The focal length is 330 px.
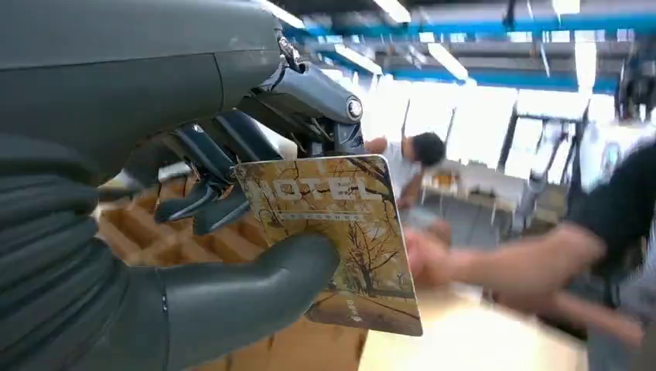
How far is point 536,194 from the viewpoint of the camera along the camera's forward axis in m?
1.701

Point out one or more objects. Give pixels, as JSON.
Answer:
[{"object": "hotel card", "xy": [341, 240]}]

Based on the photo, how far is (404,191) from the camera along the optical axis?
1.905 meters
